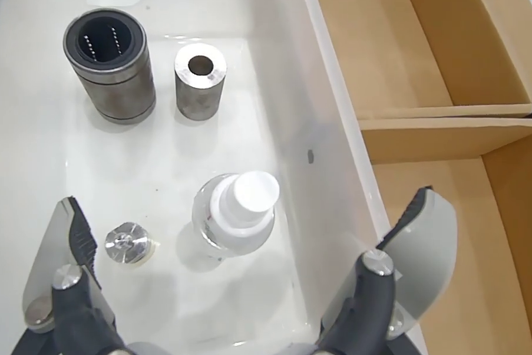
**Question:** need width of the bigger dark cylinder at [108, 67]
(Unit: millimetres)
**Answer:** ~49mm.

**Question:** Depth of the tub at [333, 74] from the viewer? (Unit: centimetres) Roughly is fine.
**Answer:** ~16cm.

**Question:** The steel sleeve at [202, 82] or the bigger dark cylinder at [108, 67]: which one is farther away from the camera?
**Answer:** The steel sleeve.

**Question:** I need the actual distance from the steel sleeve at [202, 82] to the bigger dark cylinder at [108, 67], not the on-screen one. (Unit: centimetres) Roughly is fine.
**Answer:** ~6cm.

